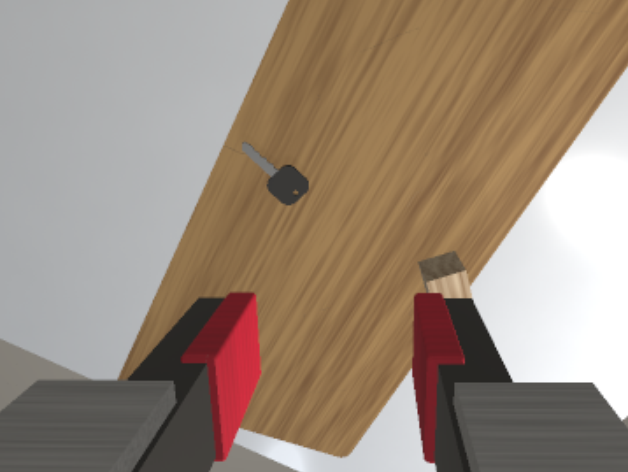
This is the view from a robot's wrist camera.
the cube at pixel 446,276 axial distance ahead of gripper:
22 cm
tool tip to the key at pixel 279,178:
22 cm
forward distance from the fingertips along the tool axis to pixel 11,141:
19 cm
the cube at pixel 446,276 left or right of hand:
right
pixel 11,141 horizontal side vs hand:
left
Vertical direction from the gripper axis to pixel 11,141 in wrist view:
up
